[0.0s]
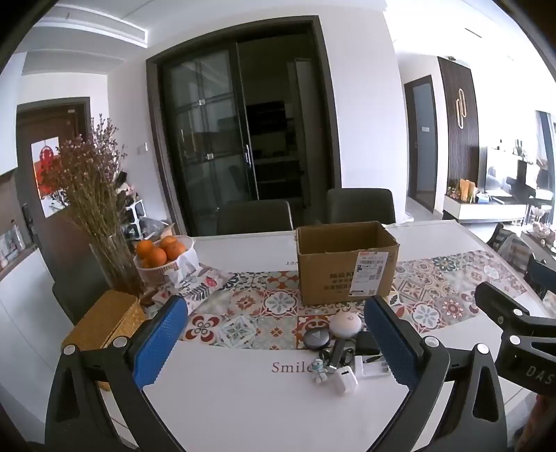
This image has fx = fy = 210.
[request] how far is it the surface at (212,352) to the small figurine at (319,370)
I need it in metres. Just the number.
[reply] 0.24
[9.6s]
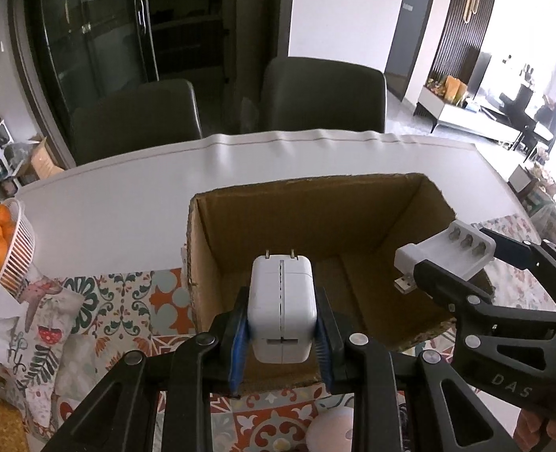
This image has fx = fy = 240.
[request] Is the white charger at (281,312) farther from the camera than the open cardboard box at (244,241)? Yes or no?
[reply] no
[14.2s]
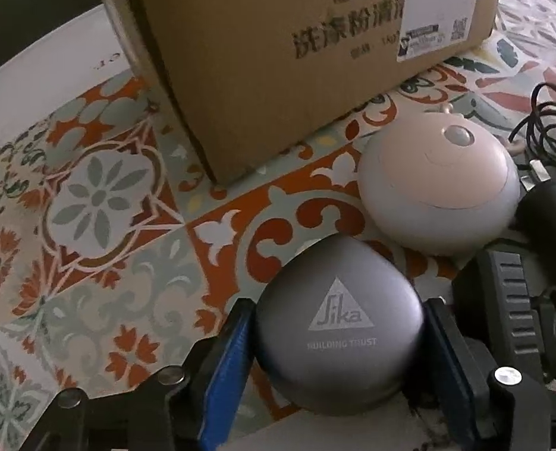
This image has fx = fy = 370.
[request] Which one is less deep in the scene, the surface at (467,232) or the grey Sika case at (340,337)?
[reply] grey Sika case at (340,337)
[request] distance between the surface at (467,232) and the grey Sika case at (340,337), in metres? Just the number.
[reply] 0.06
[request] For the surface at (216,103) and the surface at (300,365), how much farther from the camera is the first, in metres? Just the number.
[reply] 0.04
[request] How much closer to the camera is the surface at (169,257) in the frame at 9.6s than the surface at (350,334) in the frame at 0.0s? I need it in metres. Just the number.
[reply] 0.07
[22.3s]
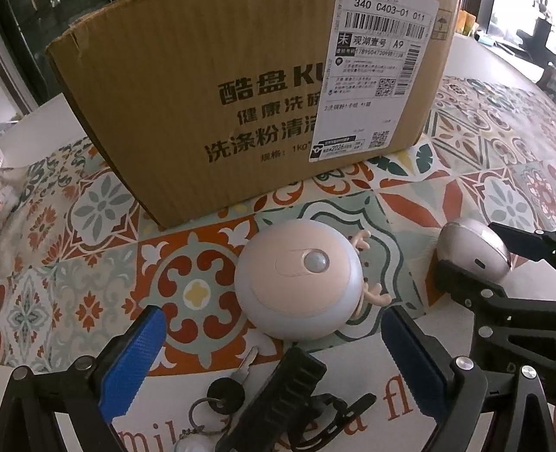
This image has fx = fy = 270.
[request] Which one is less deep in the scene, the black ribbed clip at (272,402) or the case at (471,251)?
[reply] black ribbed clip
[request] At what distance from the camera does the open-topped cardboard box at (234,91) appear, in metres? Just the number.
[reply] 0.12
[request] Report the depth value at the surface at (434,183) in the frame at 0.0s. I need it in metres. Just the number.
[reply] 2.49
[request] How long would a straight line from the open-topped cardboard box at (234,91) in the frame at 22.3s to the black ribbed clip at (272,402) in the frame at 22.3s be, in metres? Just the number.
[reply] 0.15
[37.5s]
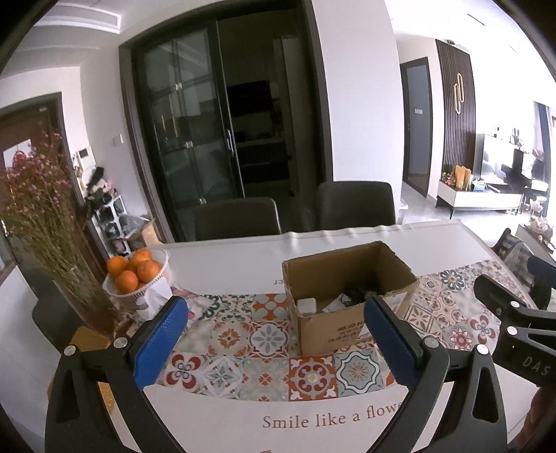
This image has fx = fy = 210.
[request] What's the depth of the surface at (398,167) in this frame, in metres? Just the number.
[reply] 1.45
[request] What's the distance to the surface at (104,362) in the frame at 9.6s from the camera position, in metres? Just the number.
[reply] 0.22
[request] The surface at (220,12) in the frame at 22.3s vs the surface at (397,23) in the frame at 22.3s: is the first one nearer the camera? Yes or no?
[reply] yes
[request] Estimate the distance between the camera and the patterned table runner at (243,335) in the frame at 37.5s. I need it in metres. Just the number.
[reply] 0.46
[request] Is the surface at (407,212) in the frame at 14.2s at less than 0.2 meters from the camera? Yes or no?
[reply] yes
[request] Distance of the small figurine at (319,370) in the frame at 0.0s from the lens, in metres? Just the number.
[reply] 0.33
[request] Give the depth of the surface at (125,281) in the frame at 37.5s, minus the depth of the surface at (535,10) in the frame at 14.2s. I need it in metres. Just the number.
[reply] 0.24
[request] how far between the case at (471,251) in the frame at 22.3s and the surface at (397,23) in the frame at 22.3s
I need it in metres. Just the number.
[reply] 0.14
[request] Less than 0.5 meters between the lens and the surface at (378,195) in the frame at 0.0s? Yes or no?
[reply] no
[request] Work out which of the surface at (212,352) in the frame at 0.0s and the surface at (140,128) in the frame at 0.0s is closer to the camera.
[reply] surface at (212,352) in the frame at 0.0s
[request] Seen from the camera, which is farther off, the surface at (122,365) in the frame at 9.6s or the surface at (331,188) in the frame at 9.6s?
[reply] surface at (331,188) in the frame at 9.6s
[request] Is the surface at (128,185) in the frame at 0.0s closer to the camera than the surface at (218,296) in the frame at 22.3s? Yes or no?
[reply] no
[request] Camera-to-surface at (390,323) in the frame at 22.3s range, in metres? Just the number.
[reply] 0.10
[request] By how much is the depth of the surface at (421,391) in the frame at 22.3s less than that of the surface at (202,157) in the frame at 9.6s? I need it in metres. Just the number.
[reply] 0.38
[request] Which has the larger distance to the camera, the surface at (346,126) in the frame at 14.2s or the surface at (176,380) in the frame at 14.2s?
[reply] surface at (346,126) in the frame at 14.2s
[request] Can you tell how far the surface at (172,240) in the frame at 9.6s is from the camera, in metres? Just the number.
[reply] 0.34
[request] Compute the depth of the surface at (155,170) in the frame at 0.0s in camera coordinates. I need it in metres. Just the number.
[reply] 1.73
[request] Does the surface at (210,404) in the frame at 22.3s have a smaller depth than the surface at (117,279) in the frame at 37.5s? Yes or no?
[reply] yes
